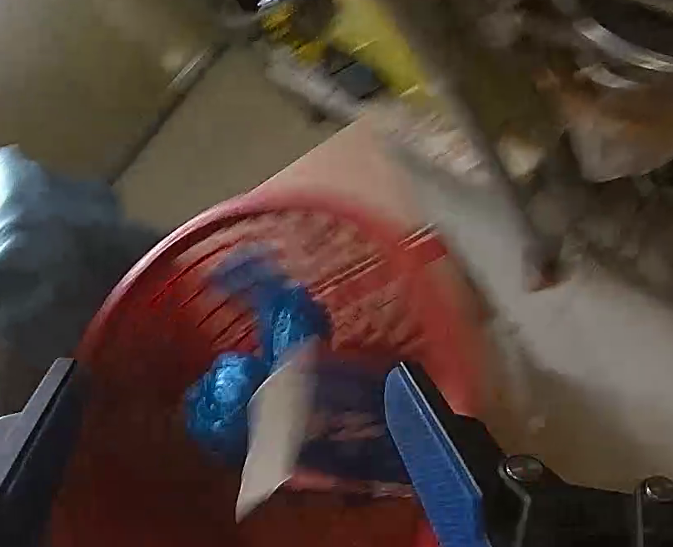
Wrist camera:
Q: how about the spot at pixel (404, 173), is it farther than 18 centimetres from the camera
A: yes
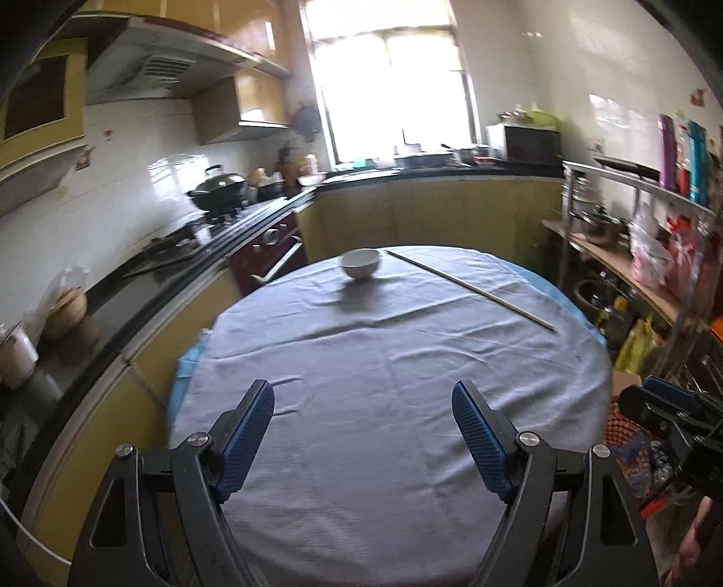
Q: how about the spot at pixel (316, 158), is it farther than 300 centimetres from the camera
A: no
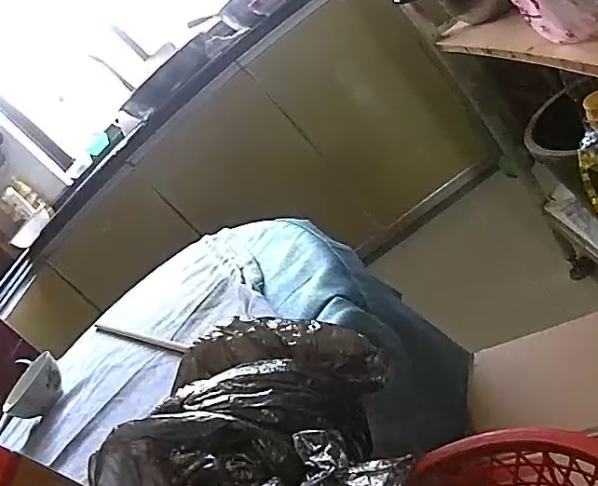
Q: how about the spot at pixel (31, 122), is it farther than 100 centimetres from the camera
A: yes
